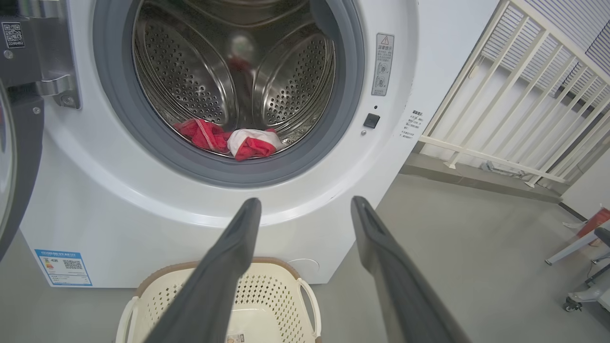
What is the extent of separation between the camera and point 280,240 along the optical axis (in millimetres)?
471

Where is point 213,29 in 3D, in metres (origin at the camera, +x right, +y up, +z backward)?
(-0.224, 0.374, -0.545)

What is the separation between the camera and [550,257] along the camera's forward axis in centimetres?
124.5

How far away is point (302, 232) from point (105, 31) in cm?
40.8

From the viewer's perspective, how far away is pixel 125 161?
0.322 m

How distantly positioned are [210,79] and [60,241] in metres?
0.469

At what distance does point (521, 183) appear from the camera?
2.038 meters

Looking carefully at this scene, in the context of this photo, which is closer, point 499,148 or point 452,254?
point 452,254

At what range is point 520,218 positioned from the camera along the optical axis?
5.116 ft

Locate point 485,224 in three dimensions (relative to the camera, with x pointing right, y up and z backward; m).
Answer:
(1.020, -0.223, -1.308)

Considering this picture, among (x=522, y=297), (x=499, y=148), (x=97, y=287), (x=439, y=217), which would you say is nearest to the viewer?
(x=97, y=287)

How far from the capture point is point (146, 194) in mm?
357

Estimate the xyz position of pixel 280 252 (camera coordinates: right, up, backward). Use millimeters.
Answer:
(-56, -143, -494)

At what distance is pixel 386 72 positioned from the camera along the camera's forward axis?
33.4cm

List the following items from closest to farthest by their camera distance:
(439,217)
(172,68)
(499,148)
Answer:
1. (172,68)
2. (439,217)
3. (499,148)

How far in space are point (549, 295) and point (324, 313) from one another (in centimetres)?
109.0

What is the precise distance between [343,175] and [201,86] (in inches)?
18.12

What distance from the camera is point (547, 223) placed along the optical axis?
5.443 ft

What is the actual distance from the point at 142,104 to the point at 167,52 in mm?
342

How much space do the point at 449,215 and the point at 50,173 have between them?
147.5 centimetres

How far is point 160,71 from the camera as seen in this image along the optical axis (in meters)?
0.569

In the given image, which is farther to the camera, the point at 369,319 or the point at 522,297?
the point at 522,297

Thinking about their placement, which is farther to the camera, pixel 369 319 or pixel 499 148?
pixel 499 148
